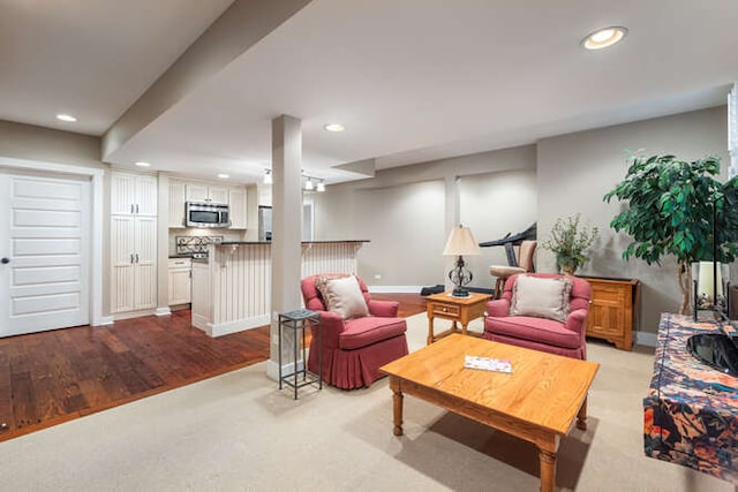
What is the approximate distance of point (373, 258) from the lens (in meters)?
7.62

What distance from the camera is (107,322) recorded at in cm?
470

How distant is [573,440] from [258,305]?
377 centimetres

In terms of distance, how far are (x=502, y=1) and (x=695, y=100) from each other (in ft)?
10.5

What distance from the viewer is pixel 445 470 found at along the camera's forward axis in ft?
5.78

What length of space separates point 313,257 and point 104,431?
10.8 feet

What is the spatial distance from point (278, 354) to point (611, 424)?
2.46 m

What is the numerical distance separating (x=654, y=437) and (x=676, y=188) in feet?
10.0

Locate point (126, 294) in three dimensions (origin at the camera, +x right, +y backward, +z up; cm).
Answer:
(-356, -494, -71)

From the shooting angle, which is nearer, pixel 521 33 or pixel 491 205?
pixel 521 33

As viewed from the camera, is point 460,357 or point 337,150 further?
point 337,150

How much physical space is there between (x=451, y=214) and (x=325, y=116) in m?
3.68

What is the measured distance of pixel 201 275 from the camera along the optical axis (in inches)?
176

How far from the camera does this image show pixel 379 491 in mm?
1614

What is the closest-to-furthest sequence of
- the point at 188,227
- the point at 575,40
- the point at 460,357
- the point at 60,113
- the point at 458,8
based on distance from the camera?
1. the point at 458,8
2. the point at 575,40
3. the point at 460,357
4. the point at 60,113
5. the point at 188,227

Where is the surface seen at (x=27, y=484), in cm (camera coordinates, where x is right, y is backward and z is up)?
(-171, -168, -119)

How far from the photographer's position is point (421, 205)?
7.20m

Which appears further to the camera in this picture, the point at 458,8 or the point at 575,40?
the point at 575,40

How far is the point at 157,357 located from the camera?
134 inches

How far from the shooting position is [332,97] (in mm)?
2547

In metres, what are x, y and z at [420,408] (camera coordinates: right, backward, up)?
(0.37, -2.39, -1.16)

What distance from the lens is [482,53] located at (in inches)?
76.8

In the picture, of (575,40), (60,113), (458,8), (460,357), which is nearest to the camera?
(458,8)
